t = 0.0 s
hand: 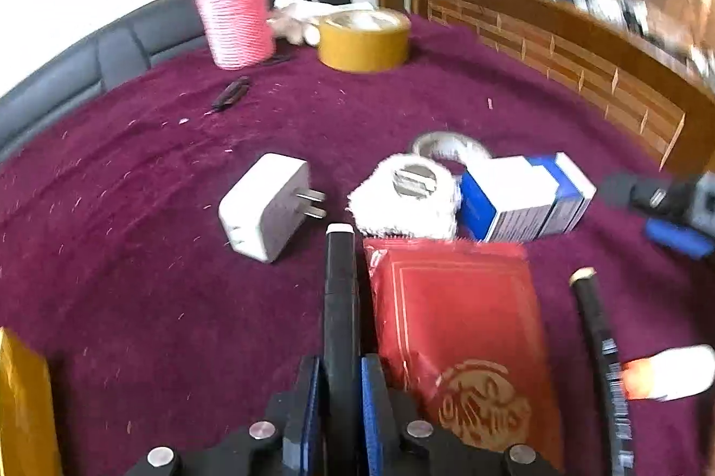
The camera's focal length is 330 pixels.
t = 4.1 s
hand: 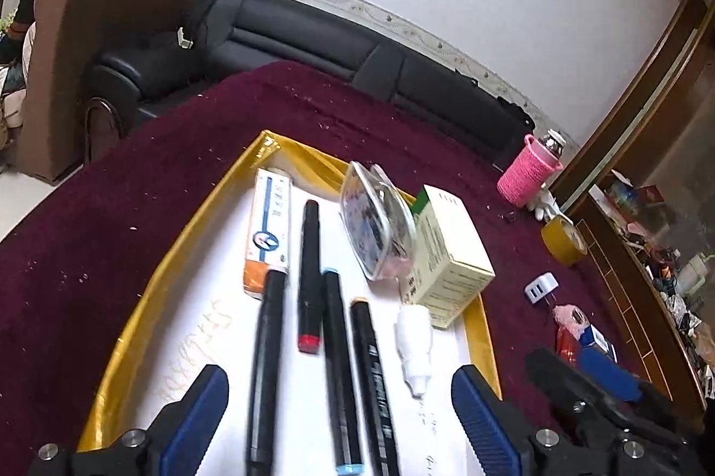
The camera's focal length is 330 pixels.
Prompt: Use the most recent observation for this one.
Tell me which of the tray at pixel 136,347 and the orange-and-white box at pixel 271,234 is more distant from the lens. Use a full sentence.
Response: Of the tray at pixel 136,347 and the orange-and-white box at pixel 271,234, the camera is farther from the orange-and-white box.

